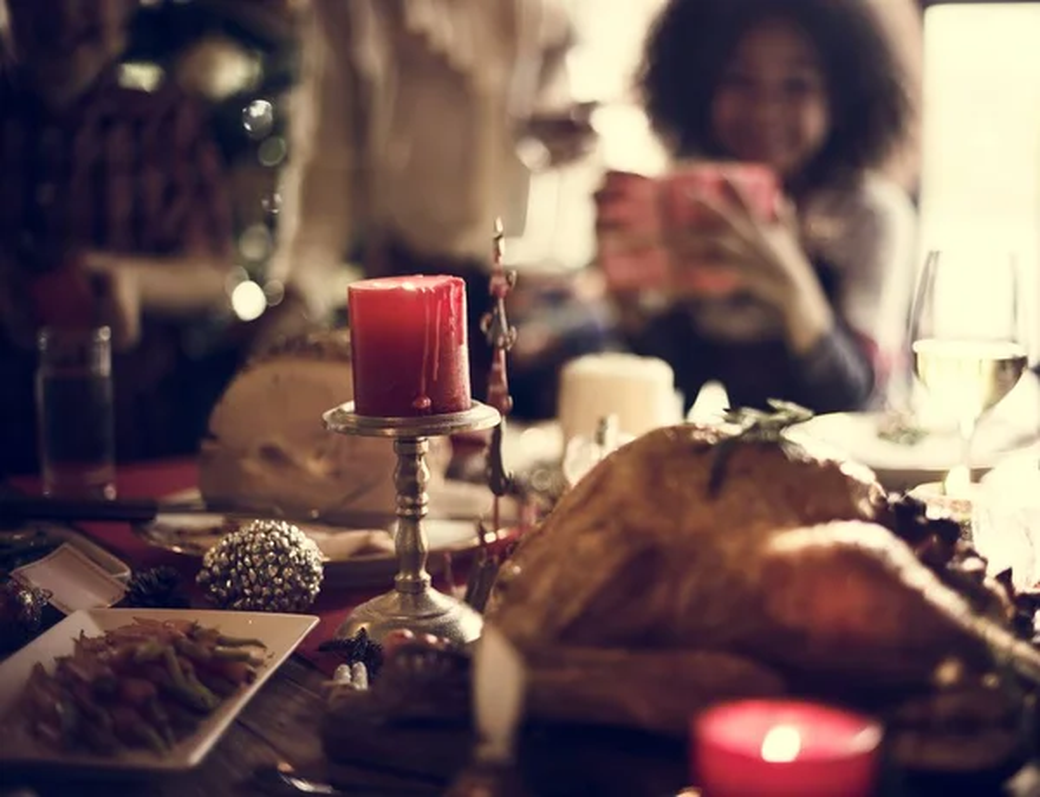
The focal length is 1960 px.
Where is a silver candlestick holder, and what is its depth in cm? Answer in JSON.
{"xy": [409, 525], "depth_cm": 136.3}
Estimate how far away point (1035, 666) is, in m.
1.144
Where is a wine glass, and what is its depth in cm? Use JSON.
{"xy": [968, 338], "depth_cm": 153.8}
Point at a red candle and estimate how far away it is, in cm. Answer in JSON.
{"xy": [409, 347], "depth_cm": 131.1}
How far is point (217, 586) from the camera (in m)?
1.420
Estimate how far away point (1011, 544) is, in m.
1.388
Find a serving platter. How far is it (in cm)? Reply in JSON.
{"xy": [338, 541], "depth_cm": 153.4}
